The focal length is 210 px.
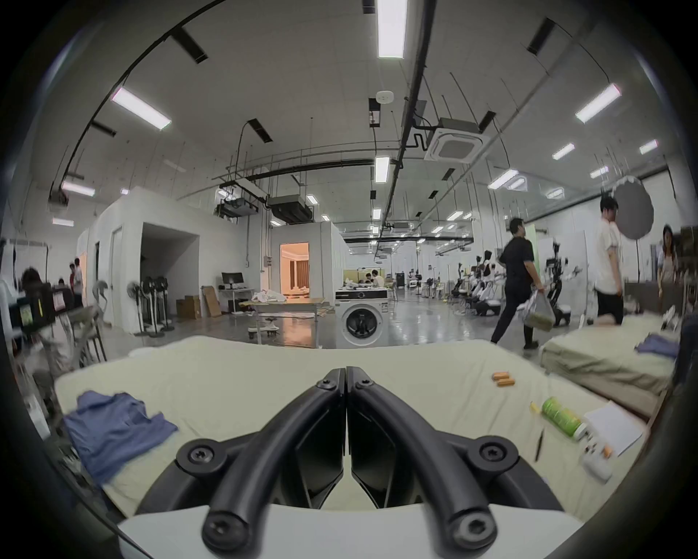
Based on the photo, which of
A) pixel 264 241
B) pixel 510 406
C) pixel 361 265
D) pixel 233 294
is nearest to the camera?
pixel 510 406

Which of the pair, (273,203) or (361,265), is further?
(361,265)

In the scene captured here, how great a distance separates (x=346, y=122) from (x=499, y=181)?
4.528m

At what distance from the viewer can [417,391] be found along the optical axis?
64.1 centimetres

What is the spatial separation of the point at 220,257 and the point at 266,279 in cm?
190.5

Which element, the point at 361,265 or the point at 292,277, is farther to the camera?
the point at 361,265

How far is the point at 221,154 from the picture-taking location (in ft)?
17.559

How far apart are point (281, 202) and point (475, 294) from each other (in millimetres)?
6191

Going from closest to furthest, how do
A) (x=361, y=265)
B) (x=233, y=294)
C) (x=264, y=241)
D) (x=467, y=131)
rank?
(x=467, y=131) < (x=233, y=294) < (x=264, y=241) < (x=361, y=265)

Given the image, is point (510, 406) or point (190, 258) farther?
point (190, 258)

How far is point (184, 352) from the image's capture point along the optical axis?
0.900 m

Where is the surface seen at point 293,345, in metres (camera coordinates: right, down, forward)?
(-0.848, 0.995, 2.952)

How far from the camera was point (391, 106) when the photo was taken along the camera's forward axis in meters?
4.103

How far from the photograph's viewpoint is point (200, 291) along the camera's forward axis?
4796mm

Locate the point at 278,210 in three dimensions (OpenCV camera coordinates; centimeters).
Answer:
(-227.5, -224.3, 617.3)

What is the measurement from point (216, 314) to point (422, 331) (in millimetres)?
5397

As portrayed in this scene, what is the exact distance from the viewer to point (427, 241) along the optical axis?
8.412 m

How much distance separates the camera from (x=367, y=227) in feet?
29.308

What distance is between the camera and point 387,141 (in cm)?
537.3

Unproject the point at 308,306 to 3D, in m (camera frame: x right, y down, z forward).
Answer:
(-0.468, 0.303, 2.344)

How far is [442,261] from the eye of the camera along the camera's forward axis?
8.094 m

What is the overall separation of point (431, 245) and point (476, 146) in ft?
18.909

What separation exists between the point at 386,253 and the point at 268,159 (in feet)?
19.548
